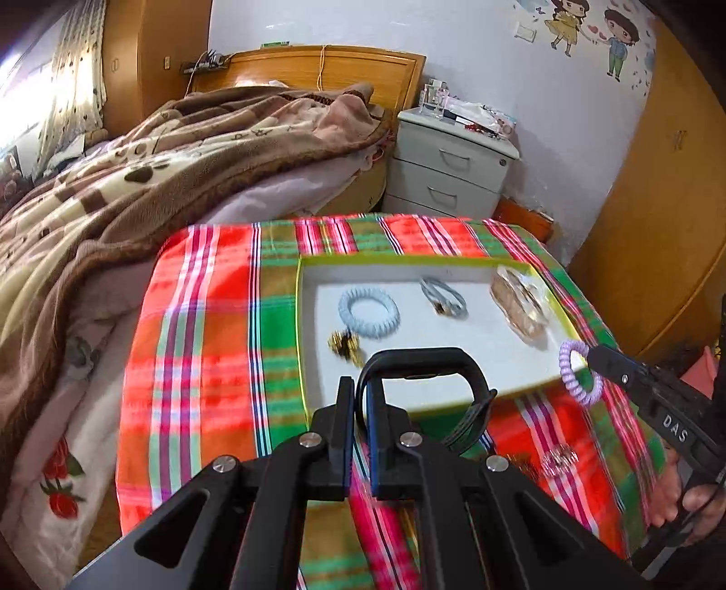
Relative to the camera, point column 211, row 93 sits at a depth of 83.0 cm.
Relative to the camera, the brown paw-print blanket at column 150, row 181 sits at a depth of 46.3 cm.
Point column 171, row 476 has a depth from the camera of 13.3 cm.
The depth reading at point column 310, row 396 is 19.0 cm.
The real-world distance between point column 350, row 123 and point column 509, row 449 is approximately 83.4 cm.
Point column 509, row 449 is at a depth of 18.0 cm.
